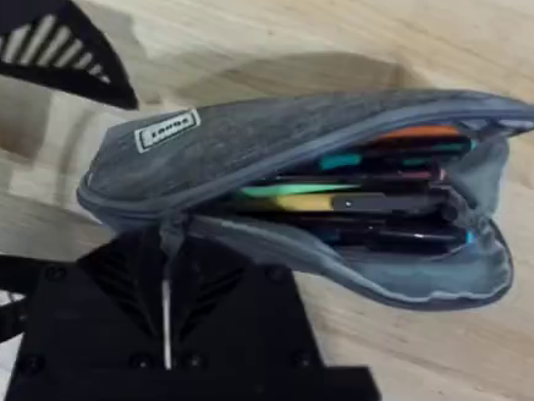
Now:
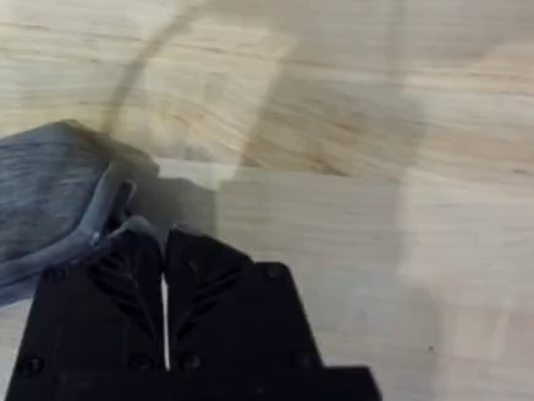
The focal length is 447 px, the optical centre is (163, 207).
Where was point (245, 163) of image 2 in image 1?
out of view
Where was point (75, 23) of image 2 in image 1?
[501, 59]
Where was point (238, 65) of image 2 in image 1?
out of view
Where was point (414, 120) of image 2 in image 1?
out of view
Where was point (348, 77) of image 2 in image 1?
out of view
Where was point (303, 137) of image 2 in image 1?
out of view
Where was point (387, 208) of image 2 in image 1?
out of view
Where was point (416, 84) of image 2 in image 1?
out of view
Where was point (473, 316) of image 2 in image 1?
out of view
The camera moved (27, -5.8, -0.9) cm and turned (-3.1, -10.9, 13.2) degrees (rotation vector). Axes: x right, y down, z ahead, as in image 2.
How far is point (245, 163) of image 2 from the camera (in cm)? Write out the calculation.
Same point in image 1: out of view, so can't triangulate
Depth by eye: about 23.6 cm
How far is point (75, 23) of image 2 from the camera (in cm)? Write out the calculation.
Same point in image 1: (501, 59)
Lens distortion: small
With the camera's turn undone = (501, 59) rotated by (3.1, 10.9, -13.2) degrees = (612, -99)
Shift in x = 612 - 75 = 537 px
Pixels from centre = 612 - 163 = 449 px
Depth = (focal length * move right - pixels from centre * move ahead) / shift = (447 * 27 - 449 * (-0.9)) / 537 = (12069 - (-404.1)) / 537 = 12473.1 / 537 = 23.2 cm
